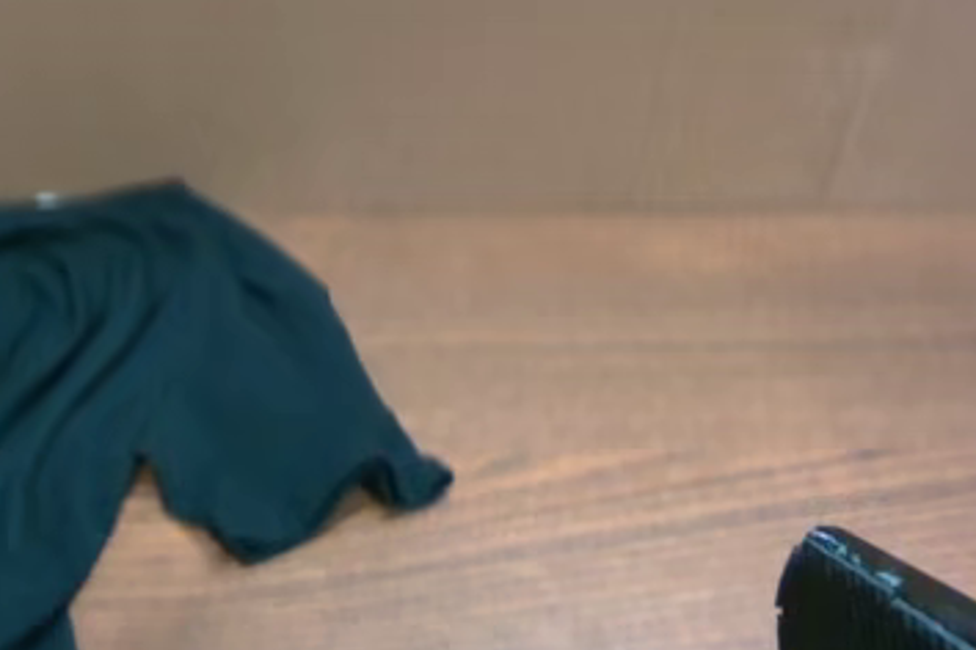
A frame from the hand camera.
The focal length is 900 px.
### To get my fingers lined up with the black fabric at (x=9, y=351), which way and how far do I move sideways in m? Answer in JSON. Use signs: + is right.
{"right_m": -0.193}

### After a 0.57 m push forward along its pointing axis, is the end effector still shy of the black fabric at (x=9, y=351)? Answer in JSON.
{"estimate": false}

